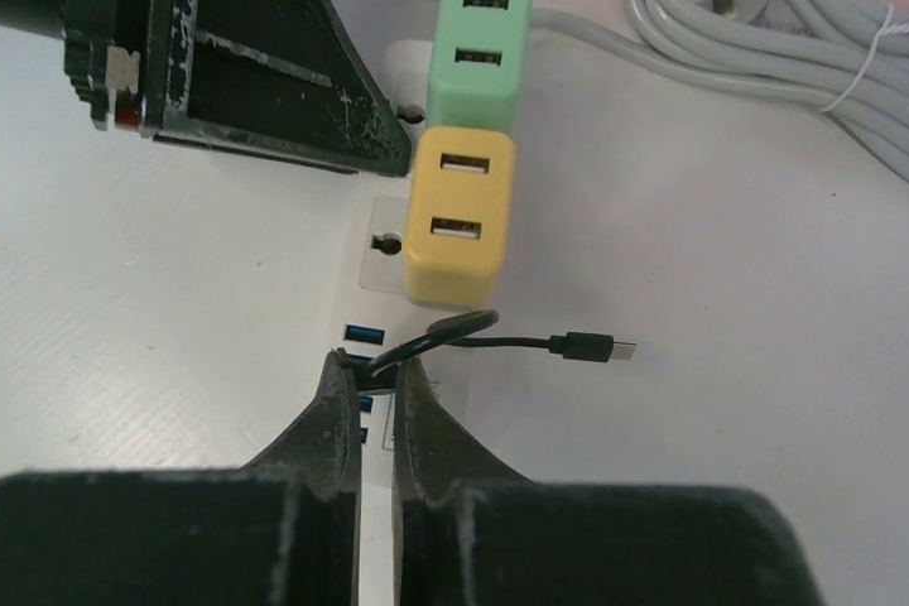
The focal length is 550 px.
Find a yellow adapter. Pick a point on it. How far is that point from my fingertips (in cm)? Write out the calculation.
Where the fingertips would meet: pixel (380, 365), depth: about 14.9 cm
Yellow adapter: pixel (465, 157), depth: about 14.1 cm
Ahead = object depth - fingertip depth = 14.1 - 14.9 = -0.8 cm
Right of the fingertips: about 2.2 cm
Down from the fingertips: about -5.5 cm
Straight-line distance = sqrt(ahead^2 + right^2 + down^2) = sqrt((-0.8)^2 + 2.2^2 + (-5.5)^2) = 6.0 cm
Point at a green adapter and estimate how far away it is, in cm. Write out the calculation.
Location: (482, 25)
Edges: (432, 58), (525, 68)
Apparent size = sqrt((525 - 432)^2 + (68 - 58)^2) = 94 px
Actual size: about 2.5 cm
Distance from the camera = focal length * actual size / apparent size = 550 * 2.5 / 94 = 14.6 cm
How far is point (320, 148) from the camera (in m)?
0.172
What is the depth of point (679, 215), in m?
0.212
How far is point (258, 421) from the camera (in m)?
0.201
